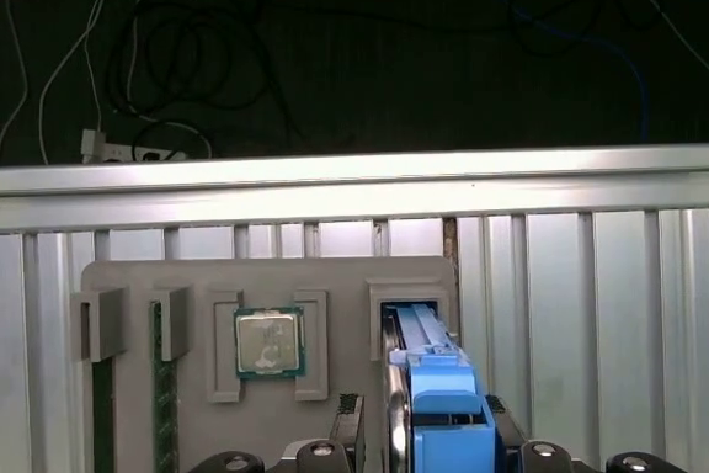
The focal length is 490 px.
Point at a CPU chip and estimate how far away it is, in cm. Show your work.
Position in the image: (270, 343)
Endpoints: (236, 344), (304, 340)
Span in the image = sqrt((304 - 236)**2 + (344 - 340)**2) = 68 px
Actual span ~ 3.6 cm
Depth = focal length * actual span / span in the image = 490 * 3.6 / 68 = 25.9 cm
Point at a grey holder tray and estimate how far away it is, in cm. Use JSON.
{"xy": [334, 282], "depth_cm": 26.9}
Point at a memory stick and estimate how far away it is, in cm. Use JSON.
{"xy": [159, 380], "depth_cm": 24.4}
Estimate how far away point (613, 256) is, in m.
0.282
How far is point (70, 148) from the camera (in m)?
1.084
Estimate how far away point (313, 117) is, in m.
1.093
